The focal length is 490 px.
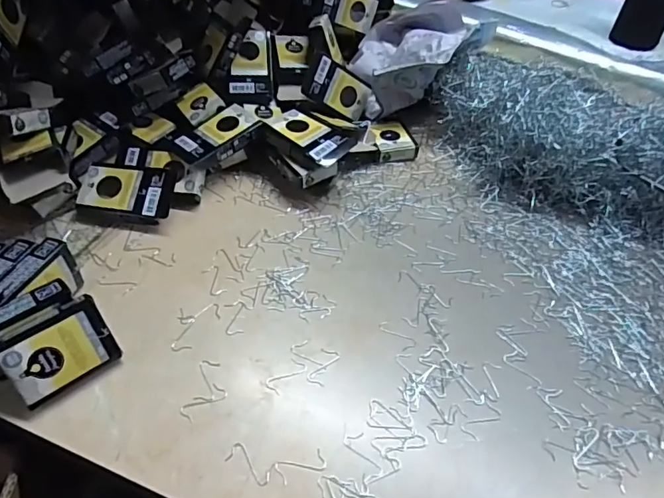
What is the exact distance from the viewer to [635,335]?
44.5cm

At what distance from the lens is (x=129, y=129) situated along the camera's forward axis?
0.562 metres

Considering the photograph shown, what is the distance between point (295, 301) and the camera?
1.475 ft

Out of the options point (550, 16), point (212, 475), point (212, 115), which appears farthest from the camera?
point (550, 16)

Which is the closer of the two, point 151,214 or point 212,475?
point 212,475

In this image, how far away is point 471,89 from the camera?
0.598 meters

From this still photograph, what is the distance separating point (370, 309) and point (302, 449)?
142mm

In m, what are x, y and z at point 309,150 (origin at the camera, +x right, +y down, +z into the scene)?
(-0.024, -0.105, 0.514)

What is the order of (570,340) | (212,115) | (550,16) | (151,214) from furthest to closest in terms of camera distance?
(550,16) → (212,115) → (151,214) → (570,340)

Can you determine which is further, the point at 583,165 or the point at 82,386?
the point at 583,165

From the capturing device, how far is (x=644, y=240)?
0.530 metres

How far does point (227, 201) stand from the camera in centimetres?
53.8

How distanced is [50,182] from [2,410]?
0.686 feet

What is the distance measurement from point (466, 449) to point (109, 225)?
15.61 inches

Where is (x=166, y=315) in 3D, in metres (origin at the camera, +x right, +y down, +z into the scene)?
(-0.146, 0.059, 0.427)

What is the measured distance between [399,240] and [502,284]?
11.2cm

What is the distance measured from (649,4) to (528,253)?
0.650 meters

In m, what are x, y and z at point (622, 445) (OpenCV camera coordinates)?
(0.222, 0.150, 0.374)

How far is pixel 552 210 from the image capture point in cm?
55.2

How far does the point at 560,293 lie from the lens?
474mm

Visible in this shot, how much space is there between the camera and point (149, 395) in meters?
0.380

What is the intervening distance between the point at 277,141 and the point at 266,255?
0.133m

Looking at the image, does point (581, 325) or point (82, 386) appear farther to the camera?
point (581, 325)
